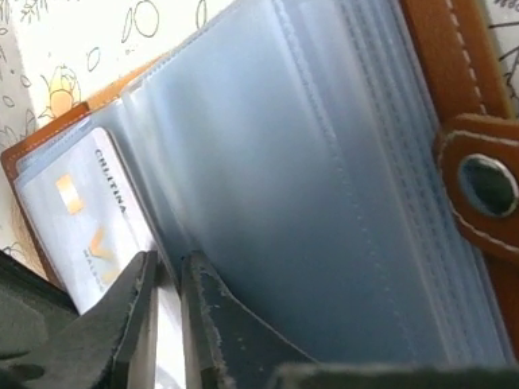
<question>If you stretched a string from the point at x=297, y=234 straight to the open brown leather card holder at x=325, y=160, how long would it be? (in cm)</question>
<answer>~2 centimeters.</answer>
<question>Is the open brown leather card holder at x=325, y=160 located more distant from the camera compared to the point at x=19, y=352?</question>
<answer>No.</answer>
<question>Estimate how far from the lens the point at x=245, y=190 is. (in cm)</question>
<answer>~13 centimeters.</answer>
